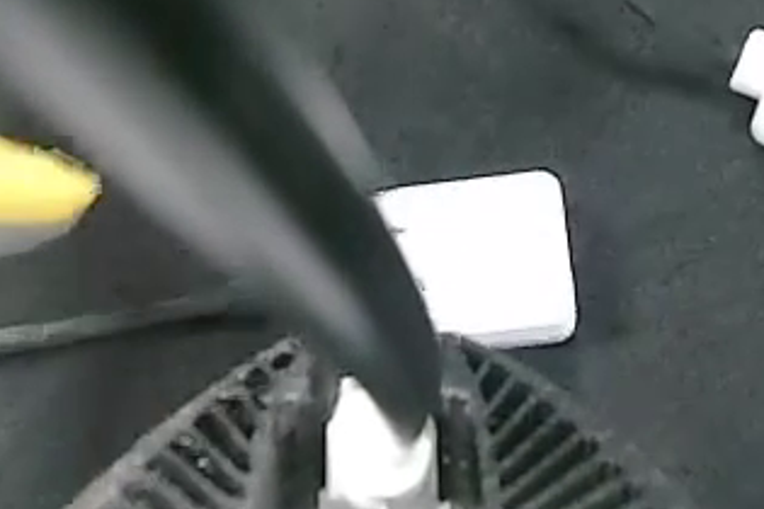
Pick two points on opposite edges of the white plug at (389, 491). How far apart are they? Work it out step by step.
Real size: about 1.2 cm
Endpoints: (324, 487), (437, 494)
Apparent size = sqrt((437 - 324)^2 + (494 - 487)^2) = 113 px
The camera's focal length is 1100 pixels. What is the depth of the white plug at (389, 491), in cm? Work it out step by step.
Distance from the camera = focal length * real size / apparent size = 1100 * 1.2 / 113 = 11.7 cm
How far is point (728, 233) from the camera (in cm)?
22.9
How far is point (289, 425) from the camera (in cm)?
10.9
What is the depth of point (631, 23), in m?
0.246
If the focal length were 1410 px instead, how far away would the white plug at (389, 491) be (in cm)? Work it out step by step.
Distance from the camera = focal length * real size / apparent size = 1410 * 1.2 / 113 = 15.0 cm
